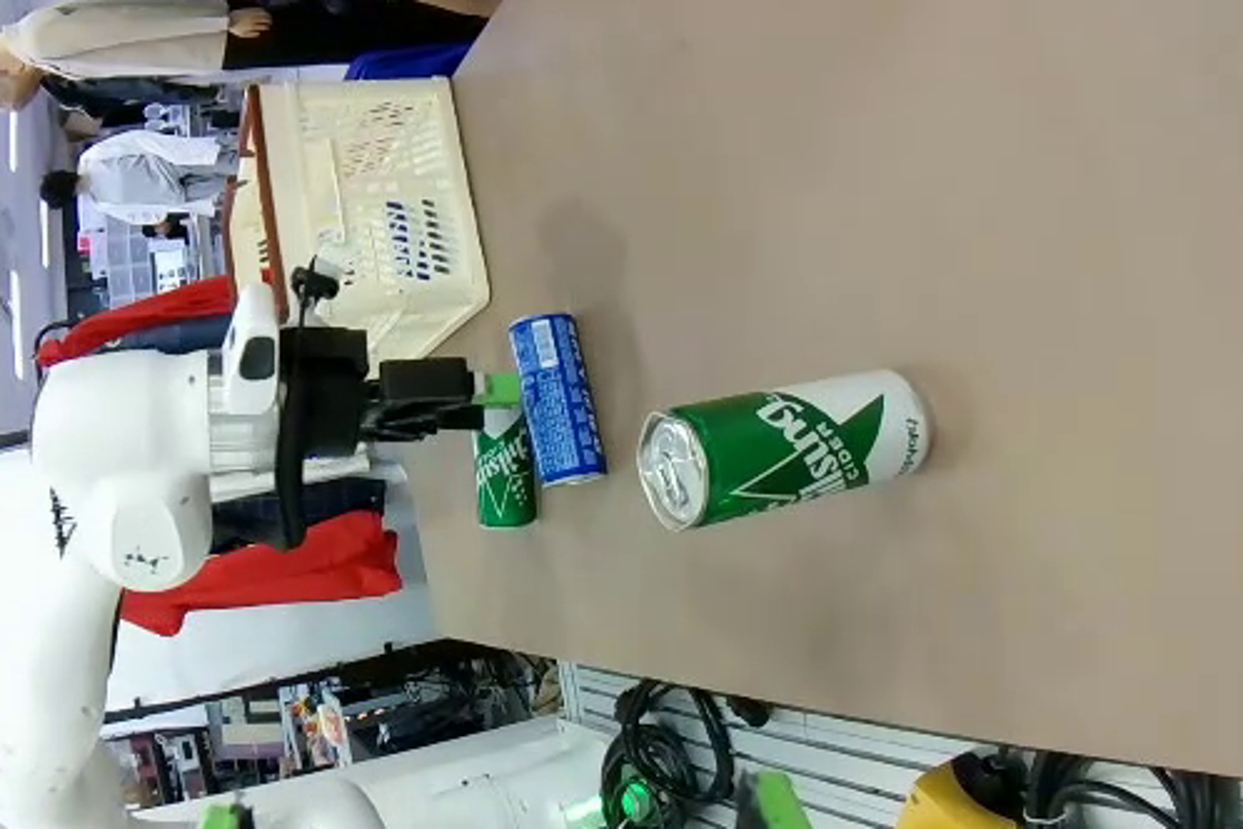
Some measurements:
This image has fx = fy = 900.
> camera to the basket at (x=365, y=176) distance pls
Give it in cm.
80.6
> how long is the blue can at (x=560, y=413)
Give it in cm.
13.3
